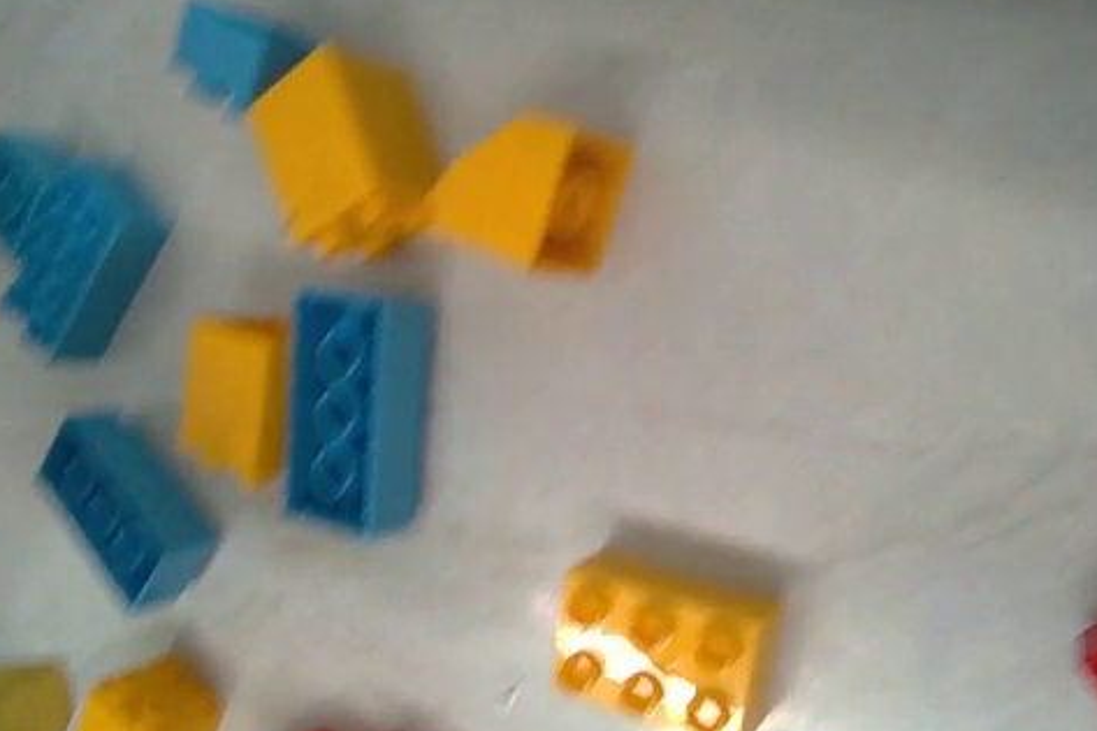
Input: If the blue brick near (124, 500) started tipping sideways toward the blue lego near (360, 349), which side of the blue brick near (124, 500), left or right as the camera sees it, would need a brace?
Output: right
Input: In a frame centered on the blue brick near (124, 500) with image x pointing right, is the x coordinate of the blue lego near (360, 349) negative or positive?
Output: positive
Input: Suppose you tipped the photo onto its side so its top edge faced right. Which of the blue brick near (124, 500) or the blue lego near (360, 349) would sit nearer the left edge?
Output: the blue brick
